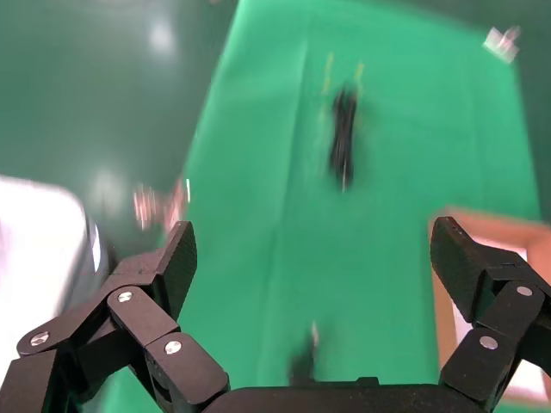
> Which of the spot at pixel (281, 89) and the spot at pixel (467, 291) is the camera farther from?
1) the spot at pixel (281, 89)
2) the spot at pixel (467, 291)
1
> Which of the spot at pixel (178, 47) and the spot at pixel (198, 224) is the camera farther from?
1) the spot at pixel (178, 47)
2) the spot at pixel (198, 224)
1
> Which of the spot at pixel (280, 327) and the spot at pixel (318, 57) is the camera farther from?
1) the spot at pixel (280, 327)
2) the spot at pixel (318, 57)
2
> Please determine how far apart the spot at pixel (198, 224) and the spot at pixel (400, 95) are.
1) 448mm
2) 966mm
1
